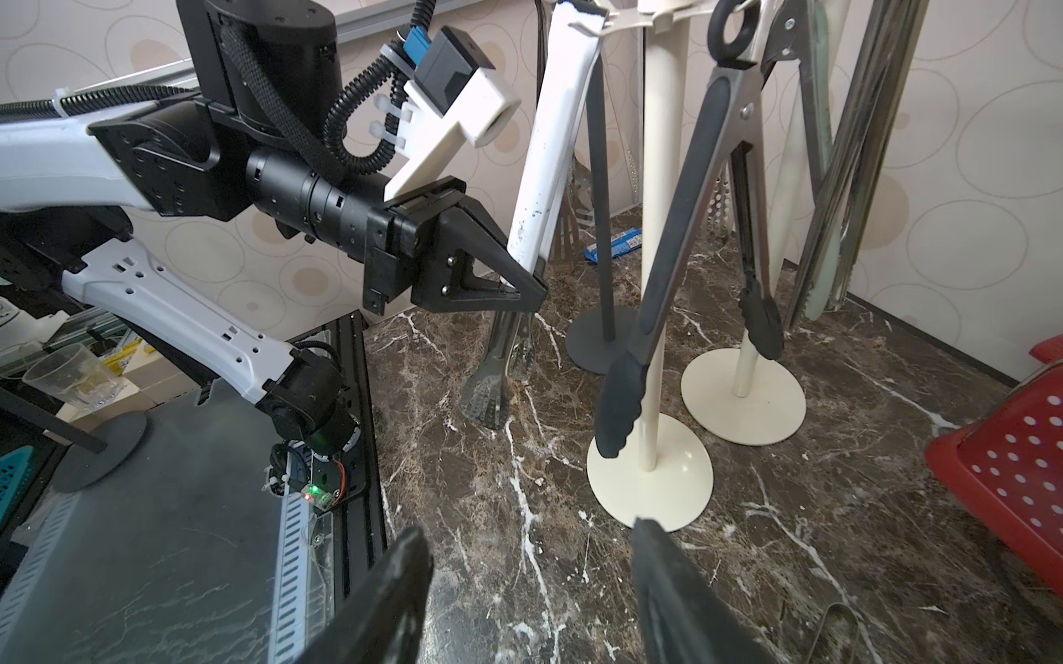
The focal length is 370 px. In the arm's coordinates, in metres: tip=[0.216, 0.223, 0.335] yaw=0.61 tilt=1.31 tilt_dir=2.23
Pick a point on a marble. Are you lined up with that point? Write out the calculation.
Marble: pixel (832, 519)
Spot straight below the gripper: below the picture
Error right in the picture: about 0.242 m
Error up in the picture: about 0.120 m
Picture right, in the arm's axes = (cos(yaw), sin(yaw)) = (cos(0.61), sin(0.61)) = (0.820, 0.573)
Picture up, in the arm's axes = (-sin(yaw), cos(yaw)) = (-0.573, 0.820)
Move = error right * picture right + error up * picture up = 0.242 * (0.820, 0.573) + 0.120 * (-0.573, 0.820) = (0.130, 0.237) m
Goal = tip + move = (0.216, 0.223) + (0.130, 0.237) = (0.346, 0.460) m
Length of the move = sqrt(0.130^2 + 0.237^2) = 0.270 m
Lined up (within 0.02 m)? 0.270 >= 0.02, so no
